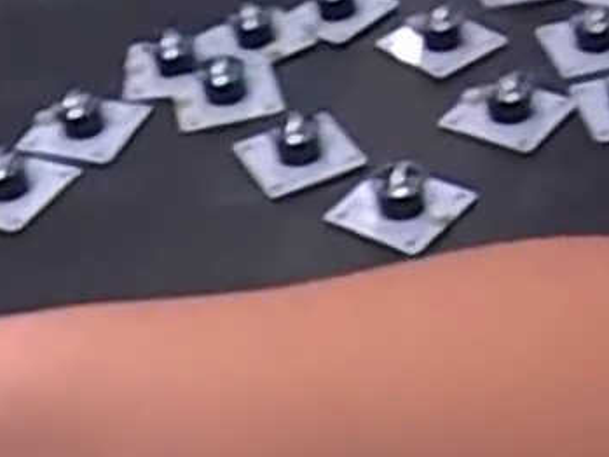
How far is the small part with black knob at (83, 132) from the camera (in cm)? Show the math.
Edges: (15, 147), (151, 109)
Physical size ≈ 6.1 cm
Size in the image = √((151 − 15)² + (147 − 109)²) = 141 px
Focal length ≈ 1360 px
Distance = focal length × physical size / size in the image = 1360 × 6.1 / 141 = 58.8 cm
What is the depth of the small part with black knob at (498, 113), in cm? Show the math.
Edges: (438, 126), (574, 104)
Physical size ≈ 5.9 cm
Size in the image = √((574 − 438)² + (126 − 104)²) = 138 px
Distance = focal length × physical size / size in the image = 1360 × 5.9 / 138 = 58.1 cm
